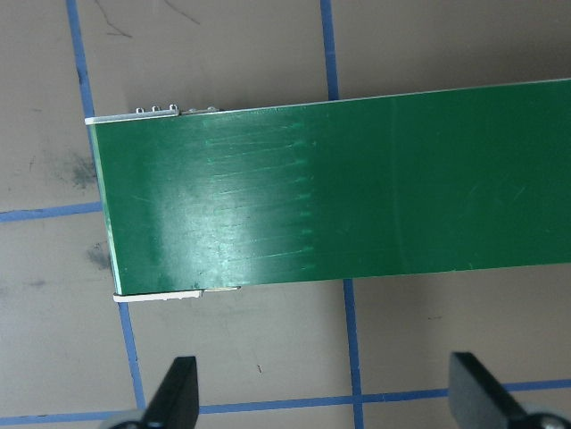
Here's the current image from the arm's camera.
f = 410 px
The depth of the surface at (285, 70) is 39.8 centimetres.
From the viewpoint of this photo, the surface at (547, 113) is 33.2 centimetres away.
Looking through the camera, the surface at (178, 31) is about 39.6 centimetres away.
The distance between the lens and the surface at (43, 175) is 42.5 centimetres.
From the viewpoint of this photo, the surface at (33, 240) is 43.7 centimetres away.
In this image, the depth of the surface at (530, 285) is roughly 42.2 centimetres.
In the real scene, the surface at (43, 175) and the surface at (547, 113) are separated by 47.4 centimetres, point to point.
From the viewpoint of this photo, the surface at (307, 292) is 43.3 centimetres away.
